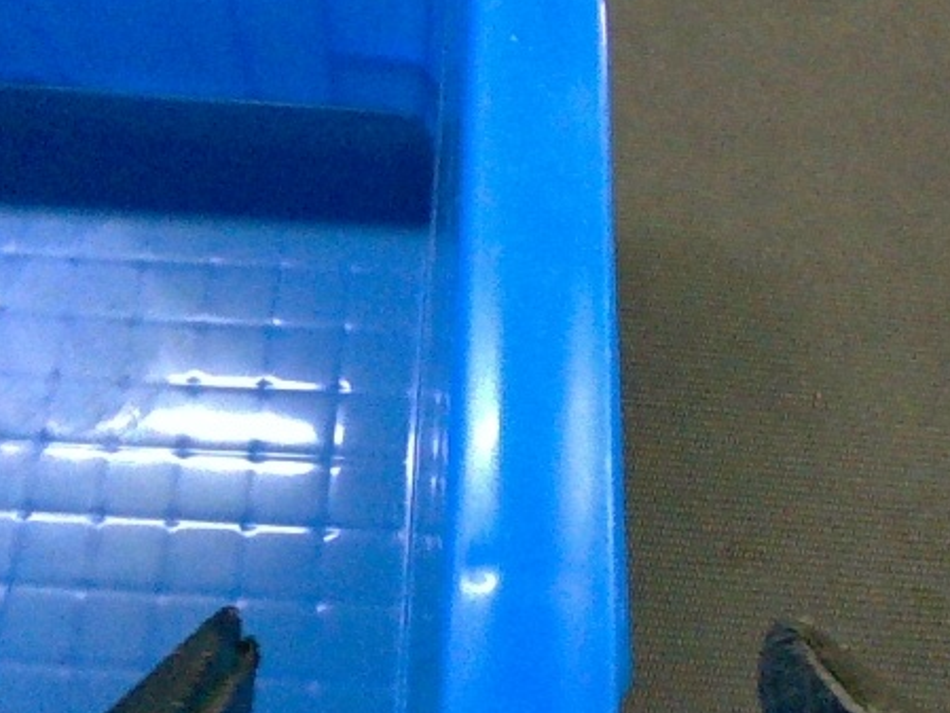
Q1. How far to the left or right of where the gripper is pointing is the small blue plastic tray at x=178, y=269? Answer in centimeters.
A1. Roughly 9.1 centimeters to the left.

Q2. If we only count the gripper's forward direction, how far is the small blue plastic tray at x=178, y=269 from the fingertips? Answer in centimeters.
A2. Approx. 17.8 centimeters.

